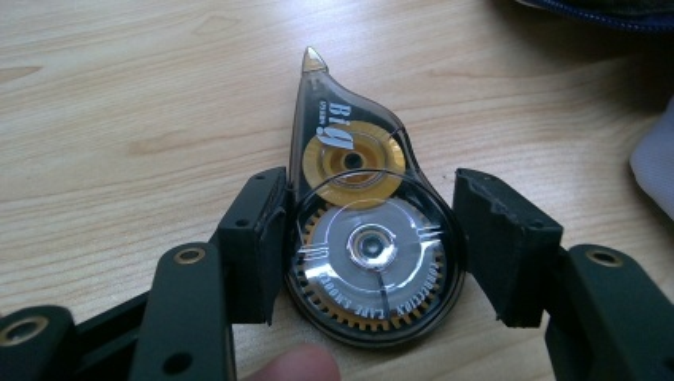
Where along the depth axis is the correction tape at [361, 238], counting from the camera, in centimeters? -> 8.3cm, roughly.
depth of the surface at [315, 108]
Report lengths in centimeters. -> 9.8cm from the camera.
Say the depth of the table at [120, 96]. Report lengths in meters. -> About 0.134m from the camera.
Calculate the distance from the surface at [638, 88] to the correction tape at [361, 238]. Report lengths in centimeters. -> ~13.4cm
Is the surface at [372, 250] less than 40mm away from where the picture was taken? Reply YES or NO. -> NO.
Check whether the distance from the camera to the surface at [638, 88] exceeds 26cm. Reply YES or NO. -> NO.
